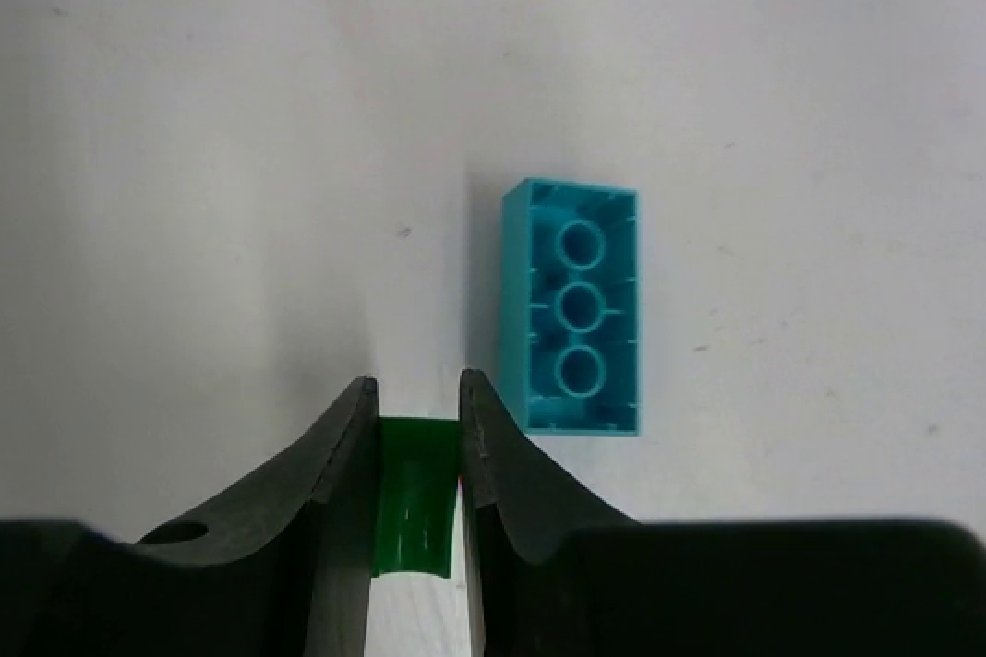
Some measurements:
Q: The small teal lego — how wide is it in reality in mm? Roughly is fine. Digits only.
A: 35
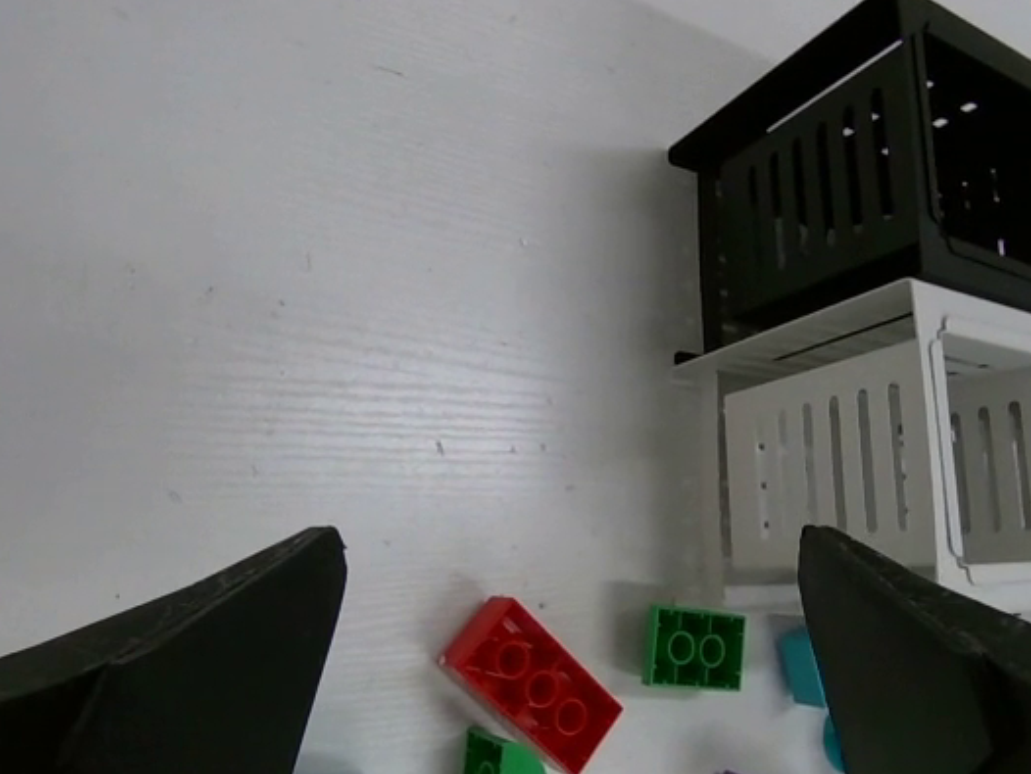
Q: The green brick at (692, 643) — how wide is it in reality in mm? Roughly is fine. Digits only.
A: 31
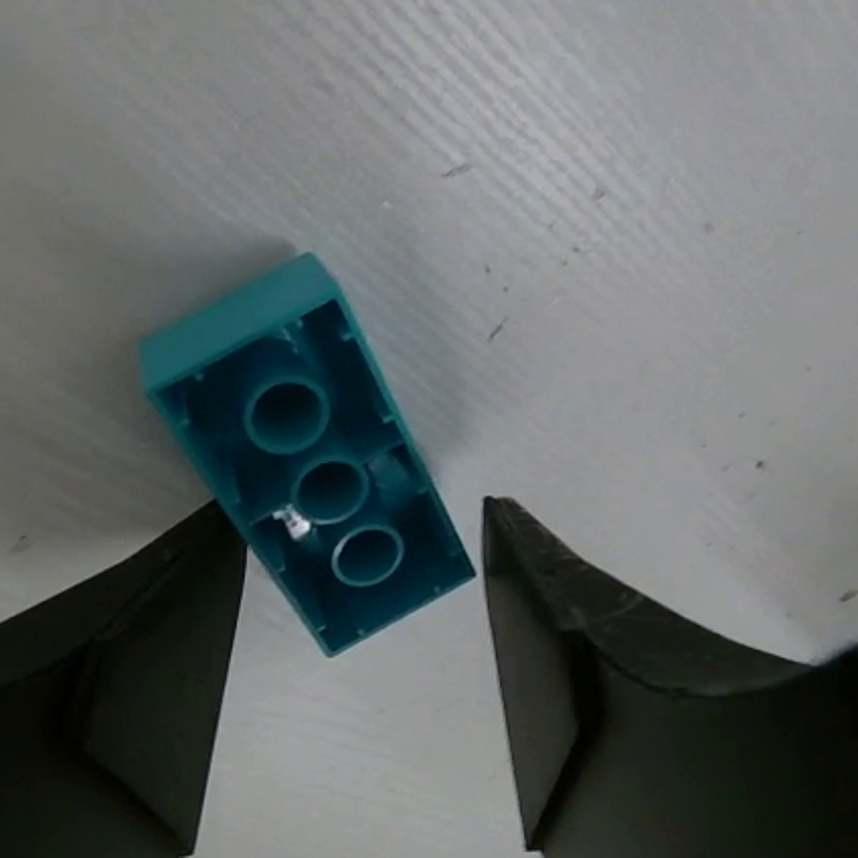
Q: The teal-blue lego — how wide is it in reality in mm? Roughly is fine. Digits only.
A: 31
